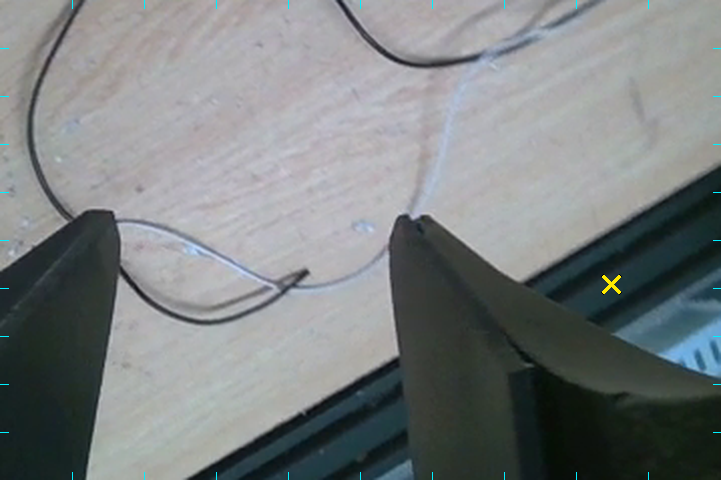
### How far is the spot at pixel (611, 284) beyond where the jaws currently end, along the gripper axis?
5.3 in.

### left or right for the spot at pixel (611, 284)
Right.

